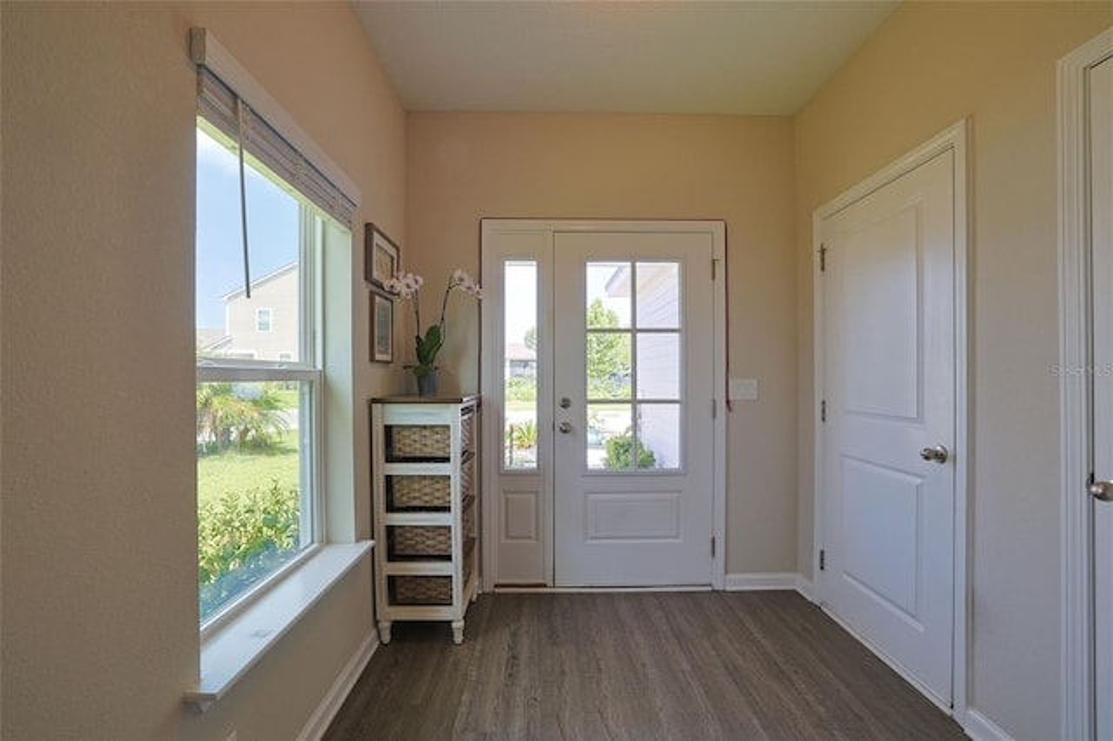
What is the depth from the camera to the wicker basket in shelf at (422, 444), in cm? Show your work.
Edges: (387, 442), (450, 442)
Real size across the view ~ 28.0 cm
Size in pixels = 450 - 387 = 63 px
Focal length ~ 470 px
Distance from the camera = focal length * real size / size in pixels = 470 * 28.0 / 63 = 208.9 cm
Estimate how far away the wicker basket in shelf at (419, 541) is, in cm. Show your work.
Edges: (386, 541), (451, 541)
Real size across the view ~ 28.8 cm
Size in pixels = 451 - 386 = 65 px
Distance from the camera = focal length * real size / size in pixels = 470 * 28.8 / 65 = 208.2 cm
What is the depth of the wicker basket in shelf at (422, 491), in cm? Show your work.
Edges: (386, 493), (450, 493)
Real size across the view ~ 28.2 cm
Size in pixels = 450 - 386 = 64 px
Distance from the camera = focal length * real size / size in pixels = 470 * 28.2 / 64 = 207.1 cm
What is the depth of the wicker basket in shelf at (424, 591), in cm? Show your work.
Edges: (388, 591), (452, 591)
Real size across the view ~ 28.9 cm
Size in pixels = 452 - 388 = 64 px
Distance from the camera = focal length * real size / size in pixels = 470 * 28.9 / 64 = 212.2 cm
